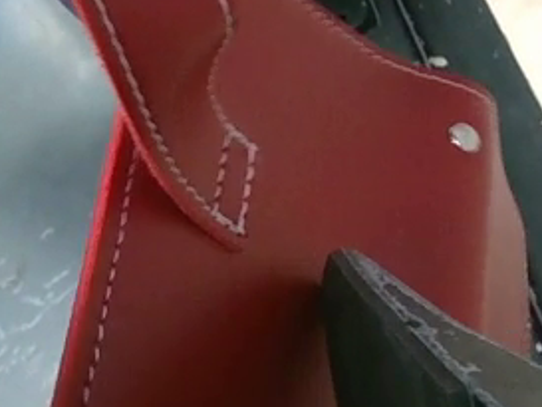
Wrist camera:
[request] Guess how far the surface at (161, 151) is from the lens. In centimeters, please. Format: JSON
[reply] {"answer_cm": 11.7}
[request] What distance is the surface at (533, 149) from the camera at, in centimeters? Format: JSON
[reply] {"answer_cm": 38.3}
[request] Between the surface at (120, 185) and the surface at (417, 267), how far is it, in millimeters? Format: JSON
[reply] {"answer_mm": 60}
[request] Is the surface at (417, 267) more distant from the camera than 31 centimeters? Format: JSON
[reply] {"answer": false}
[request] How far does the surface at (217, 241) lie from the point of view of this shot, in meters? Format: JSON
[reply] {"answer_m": 0.129}
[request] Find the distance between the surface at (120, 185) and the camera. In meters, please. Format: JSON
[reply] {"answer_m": 0.122}
